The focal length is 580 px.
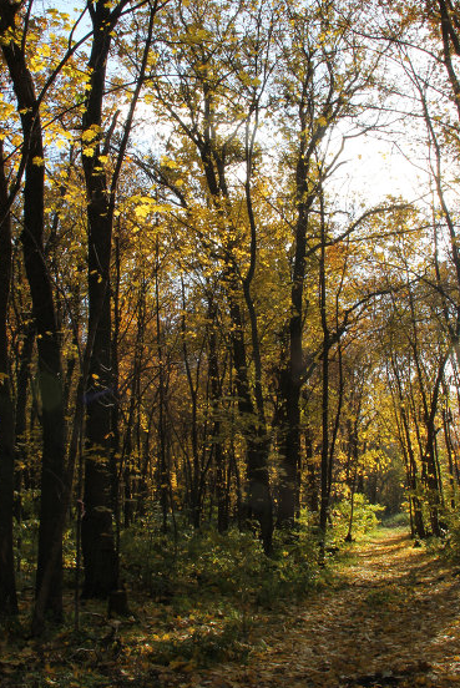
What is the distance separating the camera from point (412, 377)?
90.0ft

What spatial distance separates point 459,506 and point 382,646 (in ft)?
25.0

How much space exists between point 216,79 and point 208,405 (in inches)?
290

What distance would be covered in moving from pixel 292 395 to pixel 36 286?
10624mm

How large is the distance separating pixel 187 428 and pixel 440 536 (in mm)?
13764

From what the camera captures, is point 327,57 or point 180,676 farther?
point 327,57

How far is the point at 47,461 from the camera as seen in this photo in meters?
7.22

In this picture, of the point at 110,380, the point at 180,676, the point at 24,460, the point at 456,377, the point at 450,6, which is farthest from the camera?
the point at 456,377

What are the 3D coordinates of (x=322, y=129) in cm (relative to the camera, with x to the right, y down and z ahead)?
(265, -618, 1604)

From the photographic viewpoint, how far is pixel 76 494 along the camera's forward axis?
50.1ft

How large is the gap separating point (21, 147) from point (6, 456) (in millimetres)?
3728

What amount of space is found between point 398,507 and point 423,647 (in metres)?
58.9

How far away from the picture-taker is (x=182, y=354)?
62.4ft

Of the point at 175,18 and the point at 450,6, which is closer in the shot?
the point at 450,6

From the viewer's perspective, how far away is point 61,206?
32.2ft

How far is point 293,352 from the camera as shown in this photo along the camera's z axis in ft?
56.1

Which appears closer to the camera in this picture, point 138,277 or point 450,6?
point 450,6

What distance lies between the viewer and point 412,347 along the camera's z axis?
2063 centimetres

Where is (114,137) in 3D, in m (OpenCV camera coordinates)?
(-2.27, -4.05, 11.07)

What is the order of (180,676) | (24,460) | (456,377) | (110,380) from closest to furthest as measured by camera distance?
(180,676) → (110,380) → (24,460) → (456,377)

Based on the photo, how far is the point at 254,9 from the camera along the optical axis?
12741 mm

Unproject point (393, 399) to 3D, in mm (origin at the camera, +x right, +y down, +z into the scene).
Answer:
(7408, 2473, 26091)

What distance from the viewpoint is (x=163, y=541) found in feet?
44.0
